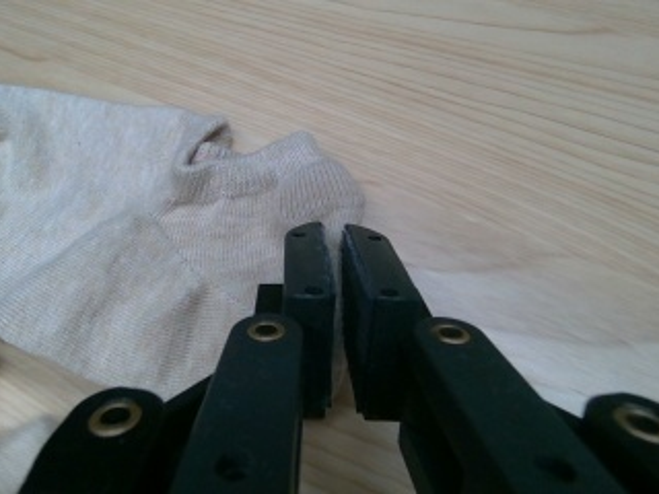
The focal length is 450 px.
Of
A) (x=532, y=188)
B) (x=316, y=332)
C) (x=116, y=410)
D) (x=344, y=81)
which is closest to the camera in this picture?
(x=116, y=410)

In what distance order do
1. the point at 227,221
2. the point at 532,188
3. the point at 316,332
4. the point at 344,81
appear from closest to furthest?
the point at 316,332, the point at 227,221, the point at 532,188, the point at 344,81

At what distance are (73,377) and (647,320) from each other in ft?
0.438

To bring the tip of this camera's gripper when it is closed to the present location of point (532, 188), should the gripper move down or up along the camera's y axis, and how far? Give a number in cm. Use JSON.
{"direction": "up", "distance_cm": 2.3}

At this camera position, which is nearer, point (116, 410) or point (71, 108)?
point (116, 410)

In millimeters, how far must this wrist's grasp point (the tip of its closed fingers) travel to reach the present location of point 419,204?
36

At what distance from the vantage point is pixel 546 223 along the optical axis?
127mm

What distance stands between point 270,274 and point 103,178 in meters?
0.059

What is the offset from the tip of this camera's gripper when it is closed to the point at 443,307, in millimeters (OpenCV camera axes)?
(28, 9, 3)

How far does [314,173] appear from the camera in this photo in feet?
0.367

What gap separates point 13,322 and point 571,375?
12.5cm

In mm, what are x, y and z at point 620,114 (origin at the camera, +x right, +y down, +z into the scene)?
(91, -42, 147)

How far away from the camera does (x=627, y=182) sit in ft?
0.440

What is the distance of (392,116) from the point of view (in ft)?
0.479

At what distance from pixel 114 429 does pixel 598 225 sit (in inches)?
5.01

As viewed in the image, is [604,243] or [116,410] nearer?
[116,410]

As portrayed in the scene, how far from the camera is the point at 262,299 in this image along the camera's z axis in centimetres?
8.6

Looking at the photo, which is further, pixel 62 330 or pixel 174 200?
pixel 174 200

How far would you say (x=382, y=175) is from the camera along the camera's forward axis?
0.442 feet

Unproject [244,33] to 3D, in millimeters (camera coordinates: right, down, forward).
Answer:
(-32, -80, 166)

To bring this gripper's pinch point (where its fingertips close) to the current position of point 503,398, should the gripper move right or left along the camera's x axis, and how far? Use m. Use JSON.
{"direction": "right", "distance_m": 0.022}

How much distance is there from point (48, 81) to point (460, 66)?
14.7 centimetres

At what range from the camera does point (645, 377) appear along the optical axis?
108mm

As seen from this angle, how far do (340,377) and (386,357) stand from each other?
15mm

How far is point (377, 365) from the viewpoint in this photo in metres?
0.077

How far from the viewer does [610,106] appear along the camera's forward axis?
14.8 cm

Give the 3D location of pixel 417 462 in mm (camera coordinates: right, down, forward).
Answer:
(14, 35, 73)
